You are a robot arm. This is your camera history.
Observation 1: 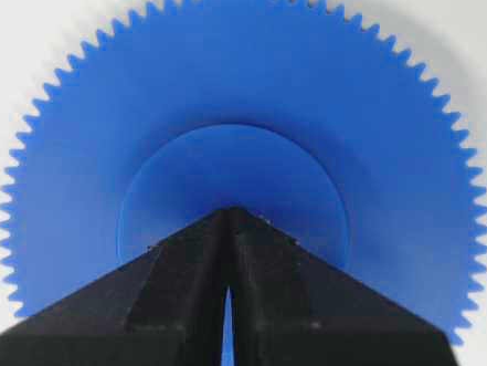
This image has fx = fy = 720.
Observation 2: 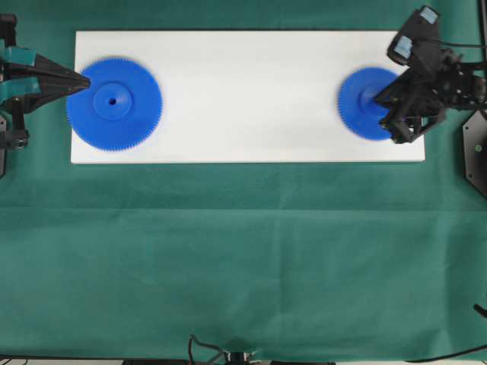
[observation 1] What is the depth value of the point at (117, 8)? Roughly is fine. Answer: about 18 cm
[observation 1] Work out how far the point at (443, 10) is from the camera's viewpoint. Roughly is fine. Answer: about 17 cm
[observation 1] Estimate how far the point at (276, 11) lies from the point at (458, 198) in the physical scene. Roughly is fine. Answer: about 6 cm
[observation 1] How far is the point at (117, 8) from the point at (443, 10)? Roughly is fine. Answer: about 8 cm
